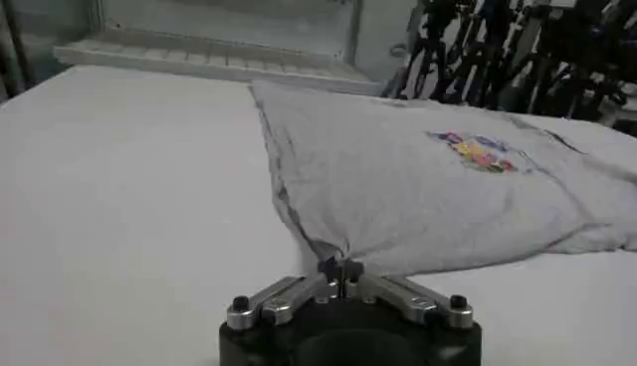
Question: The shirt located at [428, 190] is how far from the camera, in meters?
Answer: 0.364 meters

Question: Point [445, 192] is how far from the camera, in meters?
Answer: 0.366 meters

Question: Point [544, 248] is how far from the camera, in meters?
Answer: 0.301 meters

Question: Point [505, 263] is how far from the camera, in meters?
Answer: 0.279 meters

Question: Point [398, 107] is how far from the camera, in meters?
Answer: 0.637 meters

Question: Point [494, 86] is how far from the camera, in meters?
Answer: 1.447 meters

